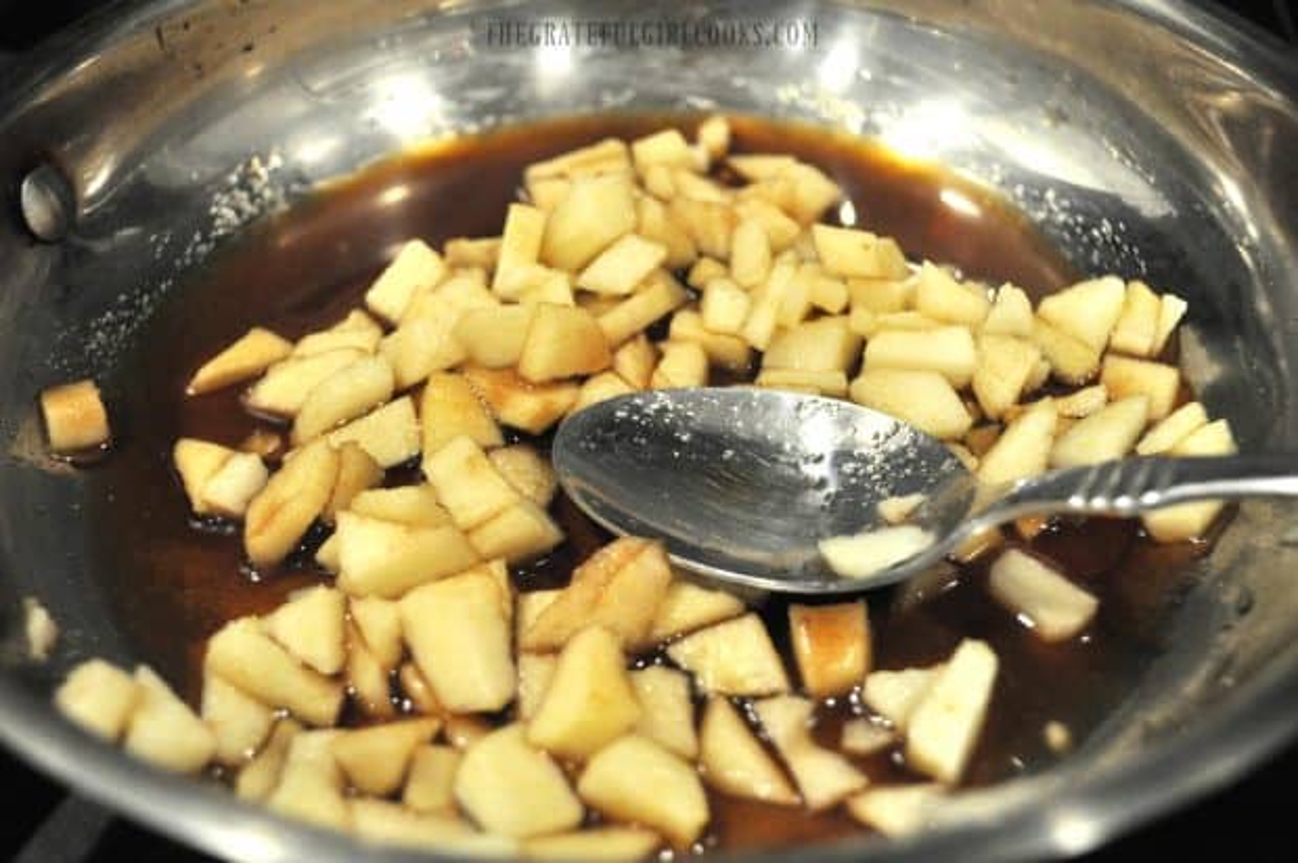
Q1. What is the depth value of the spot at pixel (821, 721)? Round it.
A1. Estimated at 30 centimetres.

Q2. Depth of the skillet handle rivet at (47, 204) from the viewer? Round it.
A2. The depth is 36 centimetres.

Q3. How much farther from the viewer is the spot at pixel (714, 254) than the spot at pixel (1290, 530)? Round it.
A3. The gap is 6 centimetres.

